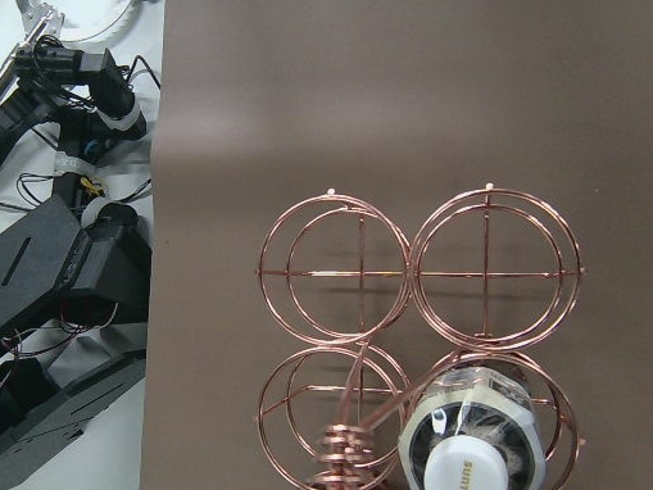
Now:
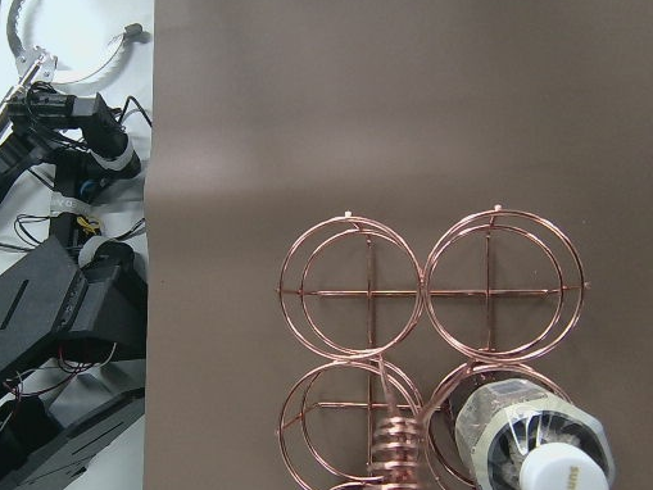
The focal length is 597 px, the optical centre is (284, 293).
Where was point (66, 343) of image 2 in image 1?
[67, 302]
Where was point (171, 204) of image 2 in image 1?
[177, 164]
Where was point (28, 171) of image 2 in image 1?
[32, 130]
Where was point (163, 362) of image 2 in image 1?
[165, 324]
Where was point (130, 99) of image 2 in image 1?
[138, 58]
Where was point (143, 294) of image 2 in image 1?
[146, 256]
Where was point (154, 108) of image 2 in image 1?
[163, 67]
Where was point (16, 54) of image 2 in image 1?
[22, 10]
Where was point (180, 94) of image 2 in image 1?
[190, 52]
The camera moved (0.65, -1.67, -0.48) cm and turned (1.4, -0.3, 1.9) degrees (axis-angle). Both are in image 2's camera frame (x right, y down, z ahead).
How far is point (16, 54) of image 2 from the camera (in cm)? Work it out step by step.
Match in image 1: (22, 10)
Lens distortion: small
Corrected for the turn = (22, 10) rotated by (-1.4, 0.3, -1.9) degrees = (20, 37)
Parallax in y = 37 − 54 = -17 px
Pixels from centre = 37 − 293 = -256 px
Depth = (focal length × move down − pixels from centre × move ahead) ÷ parallax = (597 × (-1.67) − (-256) × (-0.48)) ÷ (-17) = (-996.99 − 122.88) ÷ (-17) = -1119.87 ÷ (-17) = 65.9 cm
